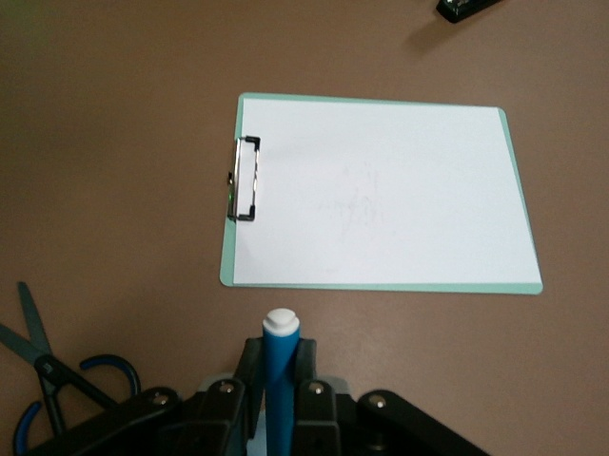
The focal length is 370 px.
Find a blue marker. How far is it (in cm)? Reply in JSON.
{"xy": [282, 323], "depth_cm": 15.0}
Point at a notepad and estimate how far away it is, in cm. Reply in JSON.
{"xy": [382, 195], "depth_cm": 37.9}
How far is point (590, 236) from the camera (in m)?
0.38
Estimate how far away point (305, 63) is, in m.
0.44
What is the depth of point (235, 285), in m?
0.34
